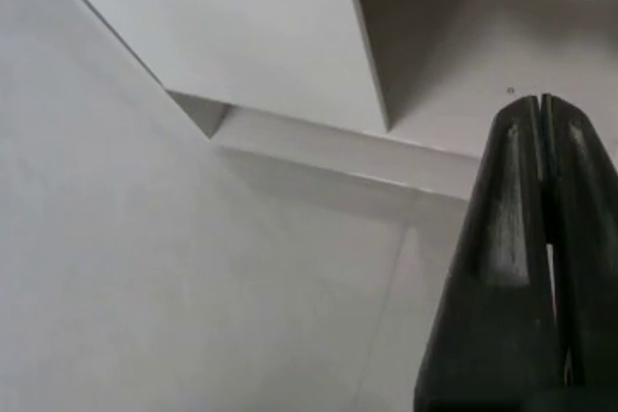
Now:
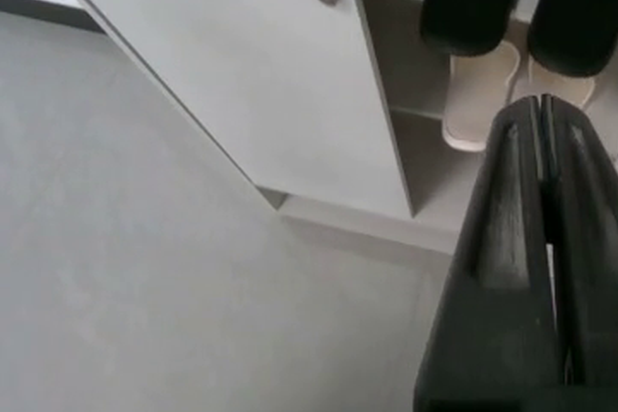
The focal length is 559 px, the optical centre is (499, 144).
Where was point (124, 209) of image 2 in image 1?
[14, 141]
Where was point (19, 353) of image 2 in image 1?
out of view
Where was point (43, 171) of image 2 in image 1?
out of view
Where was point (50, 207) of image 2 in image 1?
out of view
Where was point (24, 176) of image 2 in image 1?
out of view
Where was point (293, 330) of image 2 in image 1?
[231, 296]
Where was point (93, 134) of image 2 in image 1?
out of view
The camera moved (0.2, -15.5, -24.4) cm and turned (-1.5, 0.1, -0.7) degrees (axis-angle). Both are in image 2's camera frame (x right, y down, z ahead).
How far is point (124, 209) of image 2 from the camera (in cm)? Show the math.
Match in image 1: (14, 141)
Lens distortion: small
Without the rotation = (14, 141) rotated by (1.5, -0.1, 0.7) degrees = (12, 120)
Disparity in x = 12 - 124 = -112 px
Pixels from centre = 12 - 499 = -487 px
Depth = (focal length * move right - pixels from centre * move ahead) / disparity = (559 * 0.2 - (-487) * (-24.4)) / (-112) = (111.8 - 11882.8) / (-112) = -11771 / (-112) = 105.1 cm
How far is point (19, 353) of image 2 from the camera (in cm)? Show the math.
Match in image 1: out of view, so can't triangulate
Depth ≈ 98.2 cm
